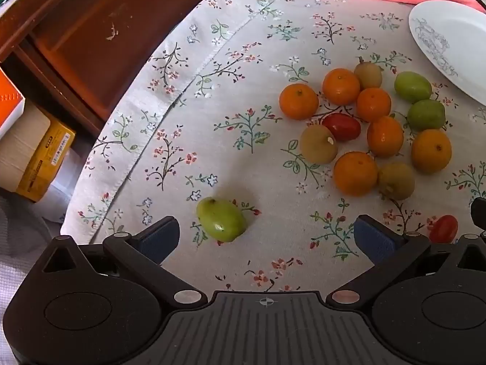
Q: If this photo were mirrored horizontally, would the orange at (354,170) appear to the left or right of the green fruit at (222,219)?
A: Left
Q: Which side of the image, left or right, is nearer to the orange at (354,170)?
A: Right
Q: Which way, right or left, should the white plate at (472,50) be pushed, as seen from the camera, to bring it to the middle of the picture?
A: Left
